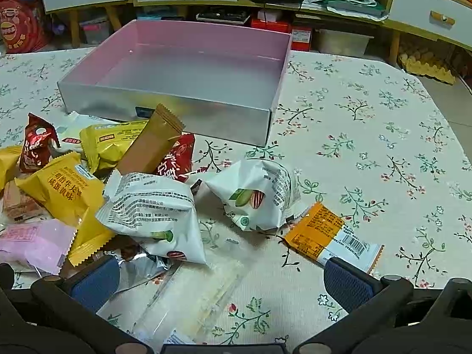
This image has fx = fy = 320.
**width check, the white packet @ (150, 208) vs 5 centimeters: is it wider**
yes

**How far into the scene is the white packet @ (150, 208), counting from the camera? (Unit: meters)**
0.197 meters

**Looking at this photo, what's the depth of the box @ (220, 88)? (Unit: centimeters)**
38.2 centimeters

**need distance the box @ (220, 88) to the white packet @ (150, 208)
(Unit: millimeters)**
233 millimeters

